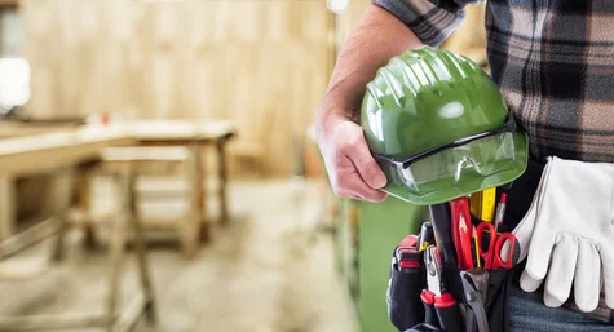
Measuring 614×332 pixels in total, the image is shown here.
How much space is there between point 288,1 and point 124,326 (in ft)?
21.8

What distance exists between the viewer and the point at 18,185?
208 inches

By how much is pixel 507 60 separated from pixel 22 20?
9330 mm

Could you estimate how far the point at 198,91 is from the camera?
8.90 meters

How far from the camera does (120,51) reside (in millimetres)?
8824

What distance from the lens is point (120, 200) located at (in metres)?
2.76

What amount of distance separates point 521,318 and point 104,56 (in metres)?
8.88

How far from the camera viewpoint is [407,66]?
674mm

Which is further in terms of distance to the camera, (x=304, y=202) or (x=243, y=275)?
(x=304, y=202)

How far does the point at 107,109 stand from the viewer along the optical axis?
887cm

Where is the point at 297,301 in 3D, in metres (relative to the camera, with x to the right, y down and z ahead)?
(-0.05, 0.79, 3.53)

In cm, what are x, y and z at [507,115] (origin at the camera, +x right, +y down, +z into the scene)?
(22, -6, 69)

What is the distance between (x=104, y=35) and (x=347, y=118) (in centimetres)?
880

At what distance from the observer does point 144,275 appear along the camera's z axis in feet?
10.3

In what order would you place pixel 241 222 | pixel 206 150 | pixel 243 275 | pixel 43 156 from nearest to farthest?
pixel 43 156 < pixel 243 275 < pixel 241 222 < pixel 206 150

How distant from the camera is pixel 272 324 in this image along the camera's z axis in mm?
3145

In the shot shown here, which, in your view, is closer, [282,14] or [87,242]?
[87,242]

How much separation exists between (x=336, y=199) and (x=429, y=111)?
3.64 metres

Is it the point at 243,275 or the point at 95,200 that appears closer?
the point at 243,275

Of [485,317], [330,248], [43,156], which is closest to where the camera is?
[485,317]

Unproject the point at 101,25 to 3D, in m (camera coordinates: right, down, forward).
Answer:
(-2.97, -2.04, 8.79)

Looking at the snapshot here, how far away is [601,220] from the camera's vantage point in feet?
2.34

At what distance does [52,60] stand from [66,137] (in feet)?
22.1
